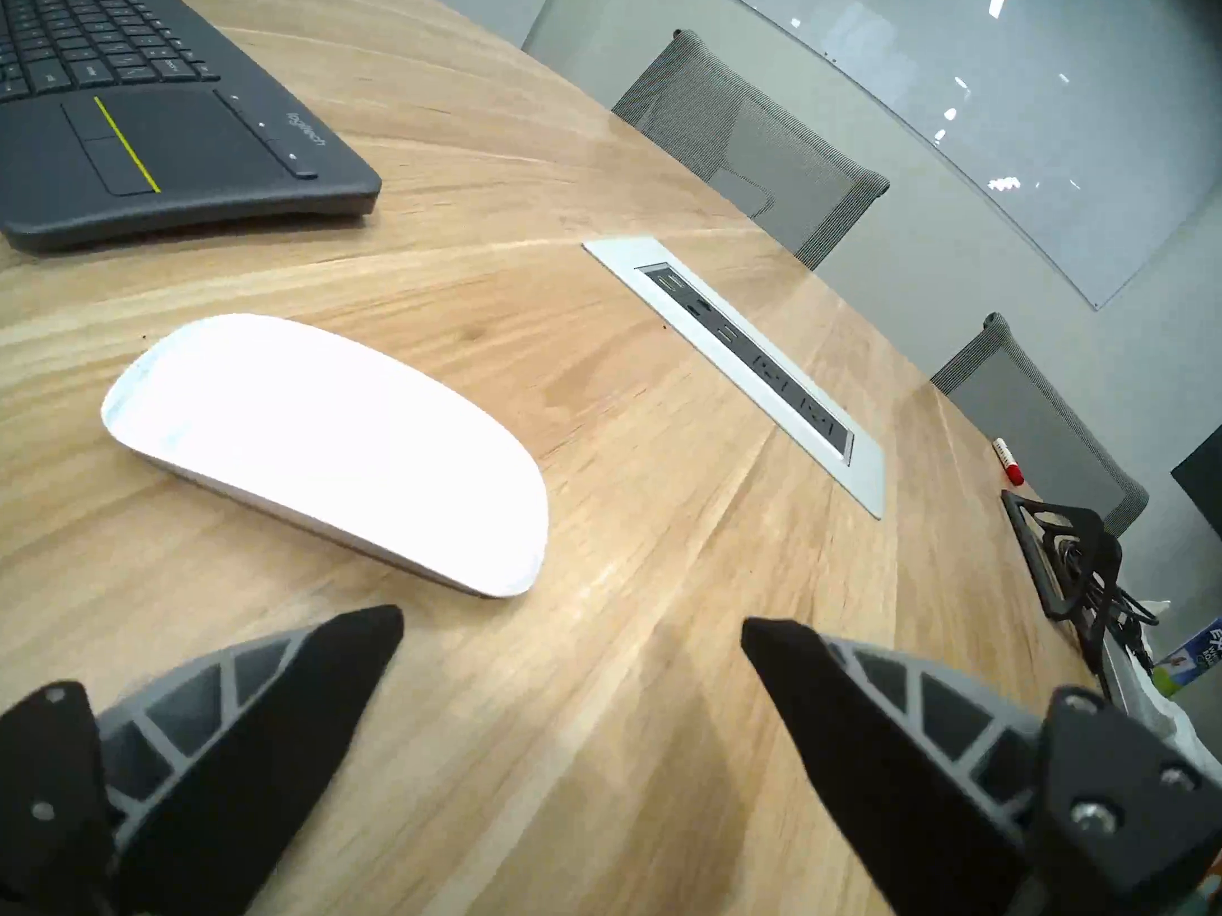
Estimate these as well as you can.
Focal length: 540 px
Input: From the camera, how far is the keyboard at <120, 117>?
Output: around 16 cm
Input: What is the distance between the camera and the white mouse at <280, 414>?
Output: around 12 cm
Input: Length of the white mouse at <280, 414> (longest side)?
Output: around 11 cm
Input: dist the keyboard at <120, 117> to the white mouse at <280, 414>?
Output: around 15 cm
